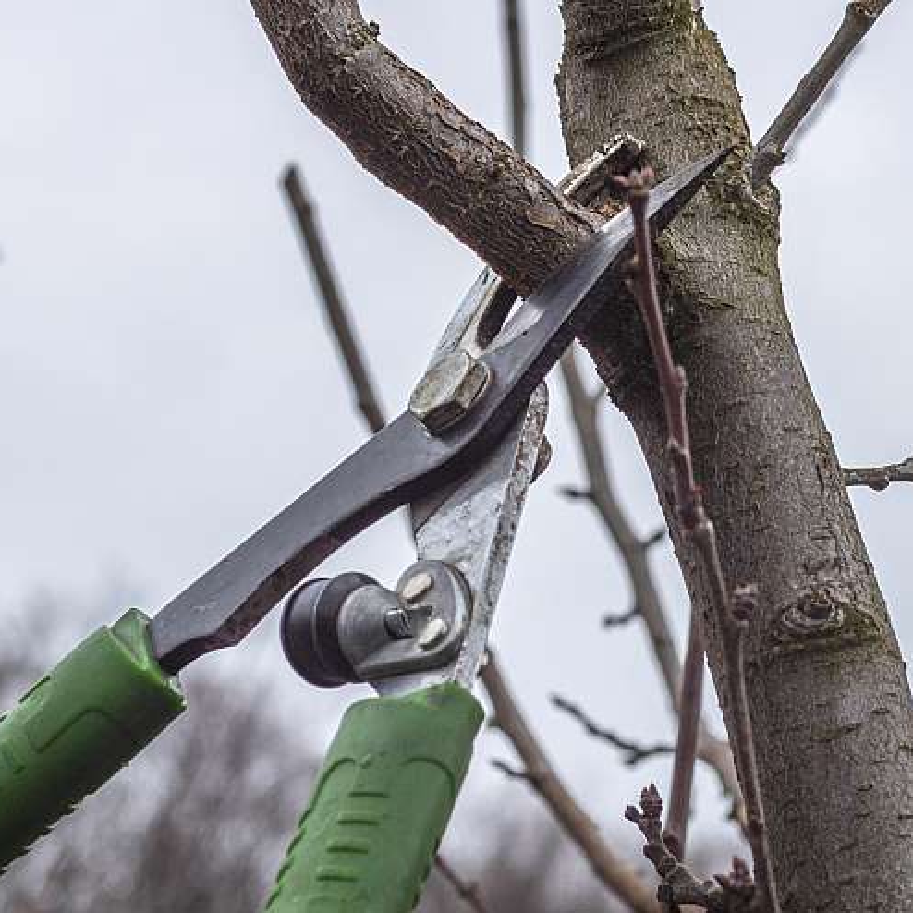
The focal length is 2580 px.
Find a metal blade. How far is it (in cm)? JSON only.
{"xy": [407, 451], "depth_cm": 70.0}
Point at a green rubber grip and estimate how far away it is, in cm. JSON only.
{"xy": [372, 828], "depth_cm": 57.7}
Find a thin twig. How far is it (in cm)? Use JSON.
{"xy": [723, 597], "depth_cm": 55.0}
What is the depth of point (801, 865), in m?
0.608
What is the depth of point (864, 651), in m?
0.618
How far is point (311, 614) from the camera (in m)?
0.664
